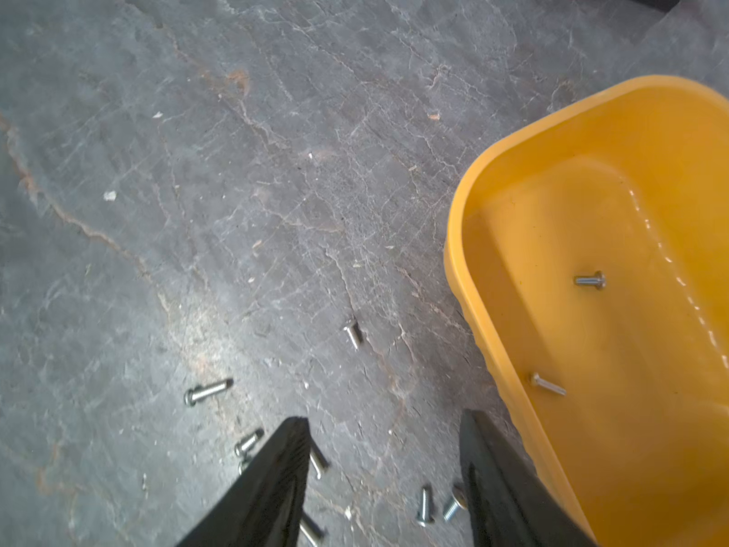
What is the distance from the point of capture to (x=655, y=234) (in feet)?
0.632

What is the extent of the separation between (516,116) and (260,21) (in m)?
0.198

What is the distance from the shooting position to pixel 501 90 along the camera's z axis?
21.3cm

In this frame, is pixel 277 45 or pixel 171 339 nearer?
pixel 171 339

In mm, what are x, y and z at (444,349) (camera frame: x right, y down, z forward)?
(52, 45, 193)

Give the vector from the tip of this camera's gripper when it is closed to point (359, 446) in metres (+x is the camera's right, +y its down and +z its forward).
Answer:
(-0.010, 0.049, 0.092)

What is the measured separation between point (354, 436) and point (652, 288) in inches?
8.38

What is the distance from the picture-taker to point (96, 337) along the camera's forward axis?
0.658 feet

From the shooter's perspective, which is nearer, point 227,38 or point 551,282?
point 551,282

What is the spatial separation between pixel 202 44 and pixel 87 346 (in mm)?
203

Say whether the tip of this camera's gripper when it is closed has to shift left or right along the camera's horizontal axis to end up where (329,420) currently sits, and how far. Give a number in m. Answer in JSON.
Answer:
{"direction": "left", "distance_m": 0.028}

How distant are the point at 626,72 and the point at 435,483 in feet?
0.988

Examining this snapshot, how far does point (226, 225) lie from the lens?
0.207 meters

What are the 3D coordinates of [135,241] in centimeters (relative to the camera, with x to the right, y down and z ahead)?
(-14.7, -1.9, 20.7)

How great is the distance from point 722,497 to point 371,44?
35.3cm

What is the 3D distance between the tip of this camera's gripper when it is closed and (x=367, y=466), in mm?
108

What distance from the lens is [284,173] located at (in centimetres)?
21.0

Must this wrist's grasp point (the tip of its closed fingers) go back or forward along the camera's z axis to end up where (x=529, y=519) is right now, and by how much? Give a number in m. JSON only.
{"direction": "back", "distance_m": 0.042}

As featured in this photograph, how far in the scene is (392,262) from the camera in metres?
0.201

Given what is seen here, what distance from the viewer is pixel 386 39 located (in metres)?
0.221

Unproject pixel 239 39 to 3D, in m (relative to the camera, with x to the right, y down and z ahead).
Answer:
(-0.089, -0.158, 0.224)

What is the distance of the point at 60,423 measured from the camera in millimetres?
195

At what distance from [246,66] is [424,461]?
10.79 inches

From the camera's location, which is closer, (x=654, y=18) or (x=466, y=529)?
(x=466, y=529)

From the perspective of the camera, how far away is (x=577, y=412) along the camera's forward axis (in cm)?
18.3
